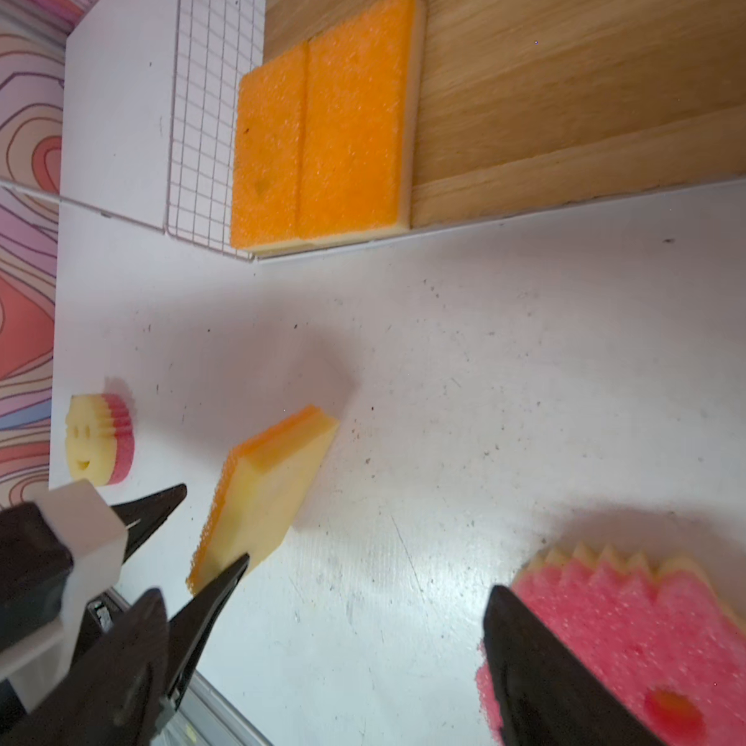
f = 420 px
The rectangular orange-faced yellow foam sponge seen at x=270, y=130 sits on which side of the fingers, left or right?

left

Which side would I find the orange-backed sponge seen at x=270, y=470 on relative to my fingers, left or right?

left

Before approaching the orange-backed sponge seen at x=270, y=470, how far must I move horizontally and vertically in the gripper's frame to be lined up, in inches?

0.9in left, 1.9in down

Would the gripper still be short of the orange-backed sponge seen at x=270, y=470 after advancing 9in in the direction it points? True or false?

false

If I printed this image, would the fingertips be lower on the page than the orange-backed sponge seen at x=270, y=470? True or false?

true

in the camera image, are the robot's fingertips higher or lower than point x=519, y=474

lower

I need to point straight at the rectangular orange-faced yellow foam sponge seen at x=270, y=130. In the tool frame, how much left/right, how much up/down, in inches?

1.1in left, 3.8in up

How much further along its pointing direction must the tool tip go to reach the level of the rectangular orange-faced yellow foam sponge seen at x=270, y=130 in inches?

10.1in

